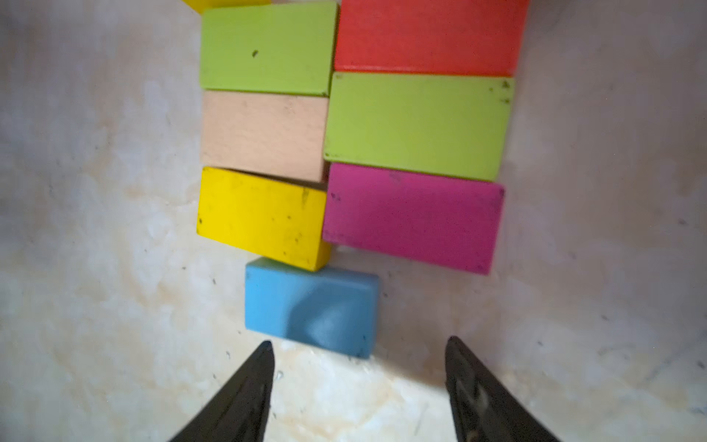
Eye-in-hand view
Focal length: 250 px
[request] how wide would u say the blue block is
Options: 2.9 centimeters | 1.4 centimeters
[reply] 2.9 centimeters
